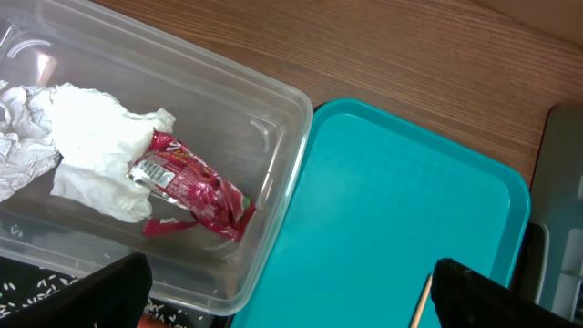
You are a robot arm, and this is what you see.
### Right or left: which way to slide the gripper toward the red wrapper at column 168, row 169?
left

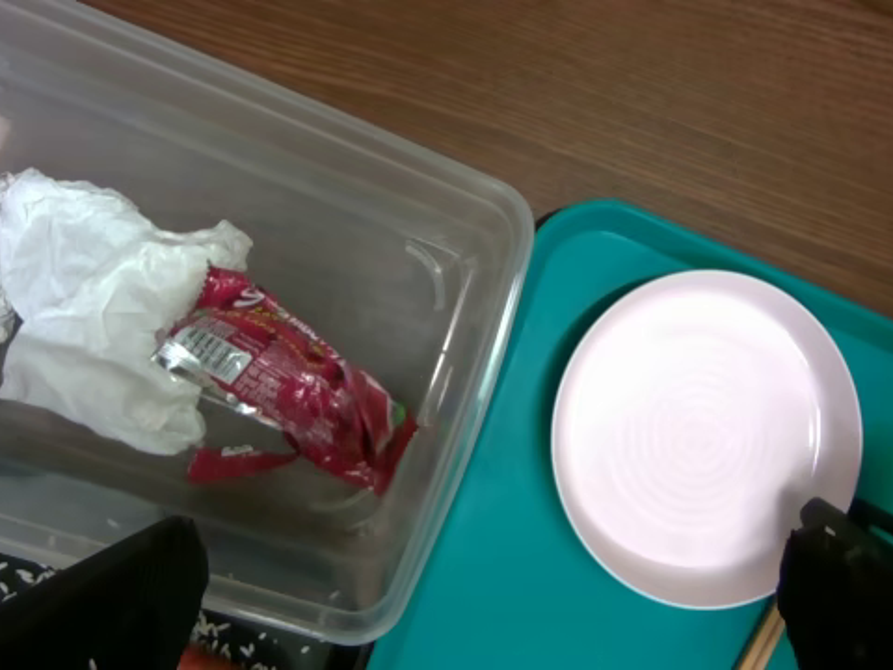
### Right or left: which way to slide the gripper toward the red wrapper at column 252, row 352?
left

